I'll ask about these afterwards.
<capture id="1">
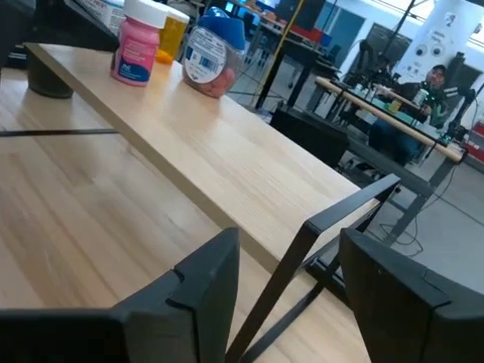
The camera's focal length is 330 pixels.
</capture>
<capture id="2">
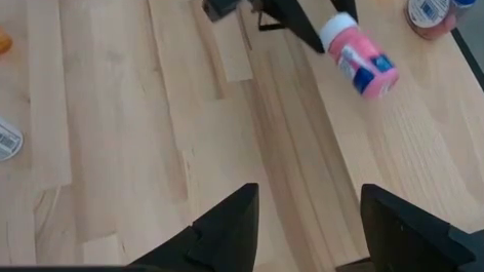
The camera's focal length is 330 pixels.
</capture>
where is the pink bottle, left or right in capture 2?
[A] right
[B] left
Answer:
[A]
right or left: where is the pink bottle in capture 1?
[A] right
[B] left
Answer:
[B]
